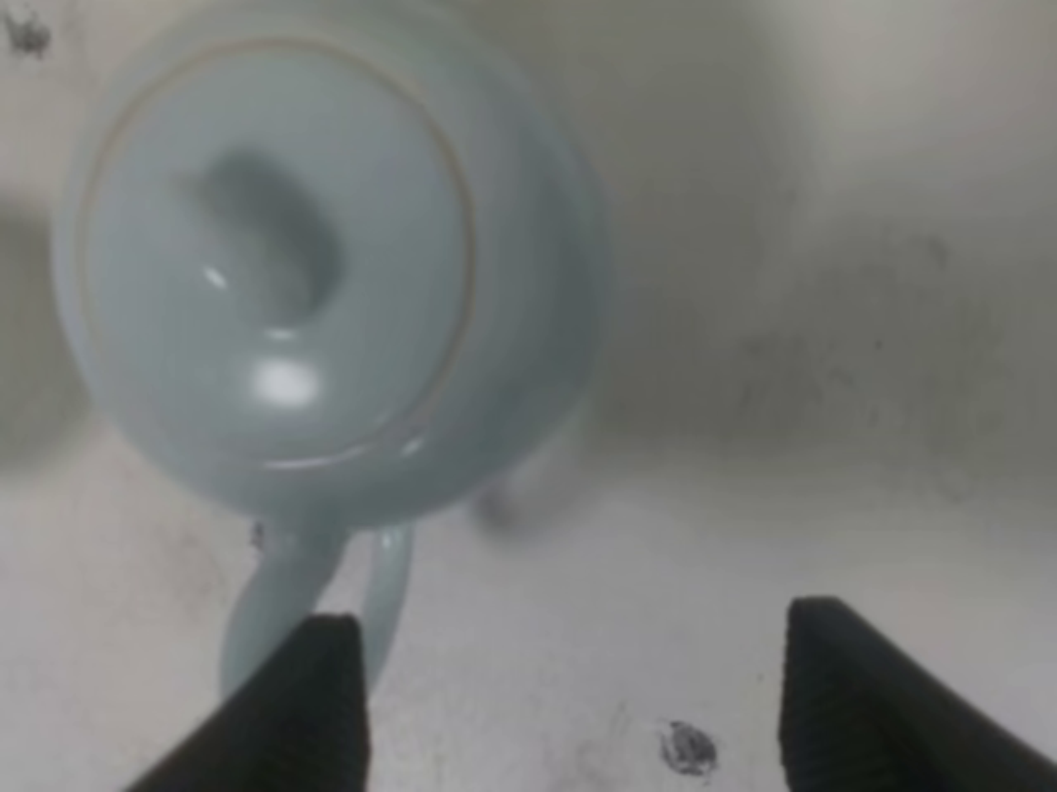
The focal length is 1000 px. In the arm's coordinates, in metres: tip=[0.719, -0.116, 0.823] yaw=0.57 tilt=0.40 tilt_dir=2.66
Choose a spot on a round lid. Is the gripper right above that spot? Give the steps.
Round lid: pixel (281, 180)
Going straight down, the gripper lands at: (603, 550)
Error right in the image ≈ -0.031 m
Error up in the image ≈ 0.055 m
Image right, in the arm's axes = (cos(yaw), sin(yaw)) = (cos(0.57), sin(0.57)) = (0.842, 0.540)
Image up, in the arm's axes = (-sin(yaw), cos(yaw)) = (-0.540, 0.842)
Move = error right · image right + error up · image up = -0.031 · (0.842, 0.540) + 0.055 · (-0.540, 0.842) = (-0.056, 0.030) m
New position = tip + move = (0.719, -0.116) + (-0.056, 0.030) = (0.663, -0.086) m
Length of the move = √((-0.056)² + 0.030²) = 0.064 m
Lined up (within 0.02 m)? 0.064 ≥ 0.02, so no
